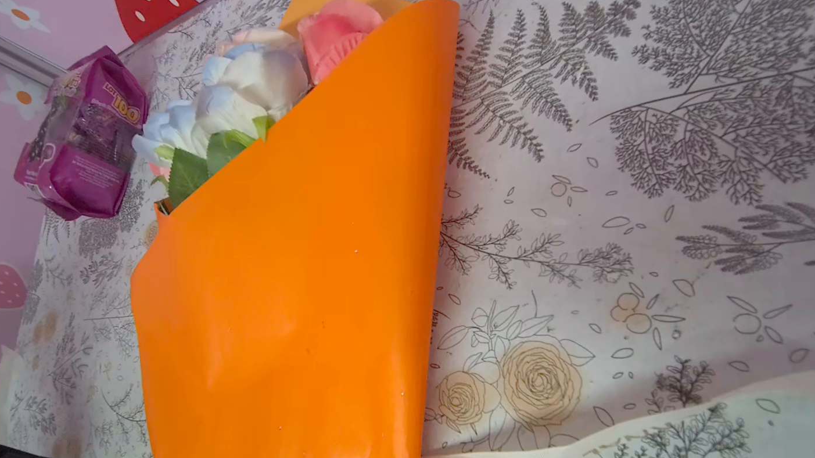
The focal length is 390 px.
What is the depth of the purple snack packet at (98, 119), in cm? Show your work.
Physical size: about 17.5 cm
Edges: (55, 214), (124, 65)
Apparent size = sqrt((124 - 55)^2 + (214 - 65)^2) = 164 px
Distance from the camera = focal length * physical size / apparent size = 390 * 17.5 / 164 = 41.6 cm
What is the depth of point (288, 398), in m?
0.243
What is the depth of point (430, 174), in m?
0.205
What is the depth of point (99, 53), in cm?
42.7
